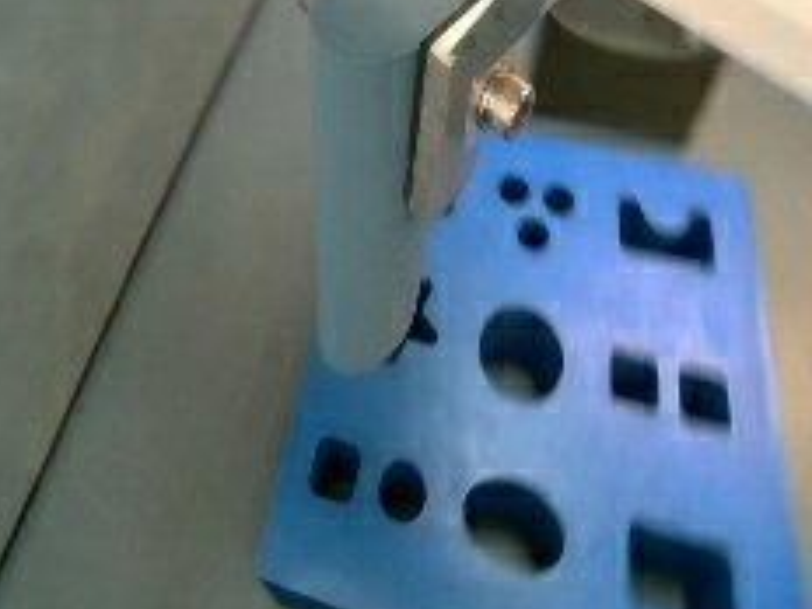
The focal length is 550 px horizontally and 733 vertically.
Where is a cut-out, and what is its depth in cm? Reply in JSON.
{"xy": [691, 243], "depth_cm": 32.2}
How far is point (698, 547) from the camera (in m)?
0.24
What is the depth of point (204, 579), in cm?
29.3
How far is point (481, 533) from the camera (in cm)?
28.2
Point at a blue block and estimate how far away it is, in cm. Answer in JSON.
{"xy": [579, 484], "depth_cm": 25.3}
